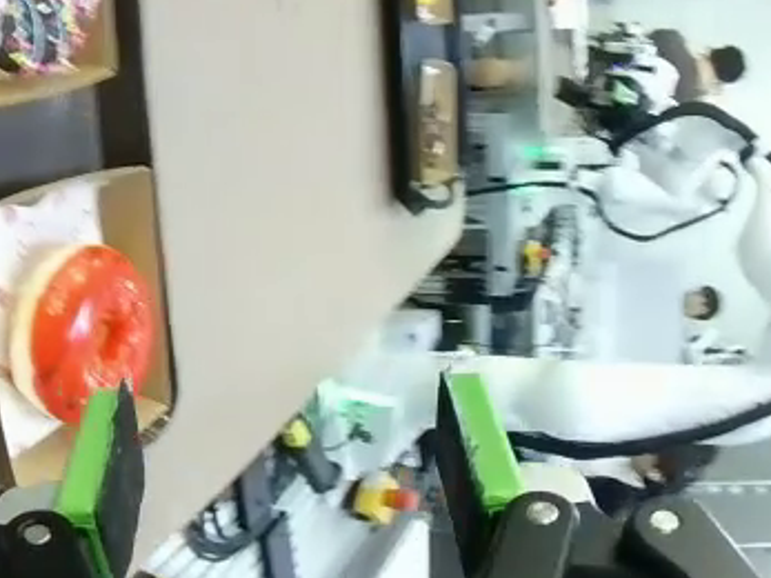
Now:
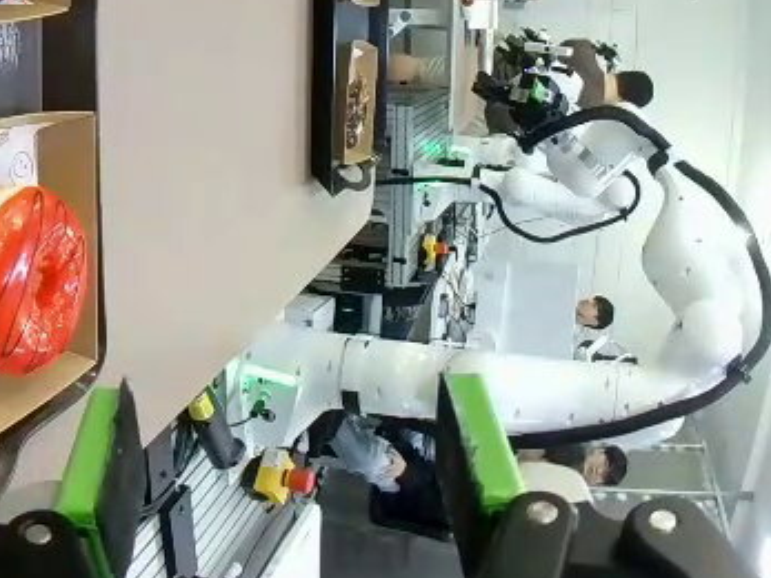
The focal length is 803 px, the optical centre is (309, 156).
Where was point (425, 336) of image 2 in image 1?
[529, 344]
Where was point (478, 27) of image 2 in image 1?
[566, 27]
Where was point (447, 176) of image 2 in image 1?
[544, 180]
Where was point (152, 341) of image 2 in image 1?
[231, 377]
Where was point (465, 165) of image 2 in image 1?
[562, 167]
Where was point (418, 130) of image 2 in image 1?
[513, 135]
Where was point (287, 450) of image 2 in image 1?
[388, 470]
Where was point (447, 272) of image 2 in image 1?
[550, 277]
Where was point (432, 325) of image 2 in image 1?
[536, 332]
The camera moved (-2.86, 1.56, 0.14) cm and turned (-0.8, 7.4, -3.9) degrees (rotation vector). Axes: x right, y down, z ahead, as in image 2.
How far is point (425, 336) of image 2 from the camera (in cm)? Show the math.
In image 1: (529, 344)
Lens distortion: too large to triangulate
Estimated depth ≈ 263.5 cm
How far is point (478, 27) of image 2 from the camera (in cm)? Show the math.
In image 1: (566, 27)
Lens distortion: too large to triangulate
Estimated depth ≈ 280.8 cm
